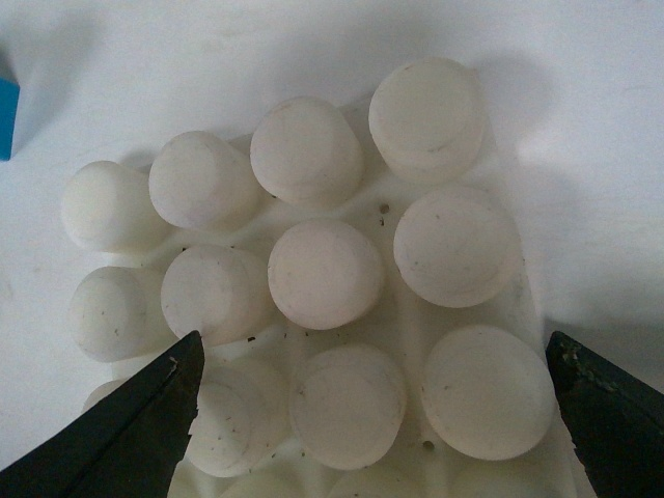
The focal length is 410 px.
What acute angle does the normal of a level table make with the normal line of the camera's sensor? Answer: Roughly 19 deg.
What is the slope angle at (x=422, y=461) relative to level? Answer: Roughly 3 deg.
